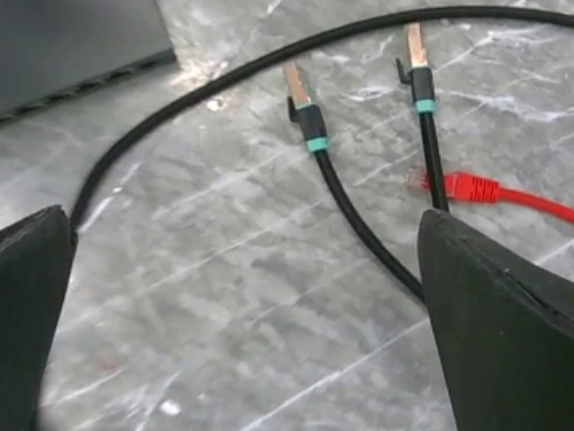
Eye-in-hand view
Q1. Straight-line distance, point (283,266) to point (531,216) in metres? Answer in a sentence.
A1. That's roughly 0.123 m.

Q2. distance camera point (74,227)
In metres, please. Tell me briefly.
A2. Around 0.293 m.

Q3. Estimate, in the real 3D scene, the distance from point (261,238) to point (553,224). In metres, please. Tell me briefly.
A3. Looks like 0.142 m.

Q4. Find the distance between point (531,216) and the camera. In metres, please. Answer in a sentence.
A4. Its depth is about 0.313 m.

Q5. What's the depth of point (369,34) in this frame in metres? Tell me briefly.
A5. Roughly 0.303 m from the viewpoint.

Q6. How far from the camera would you say point (261,238) is in metres? Answer in a sentence.
A6. Its depth is about 0.303 m.

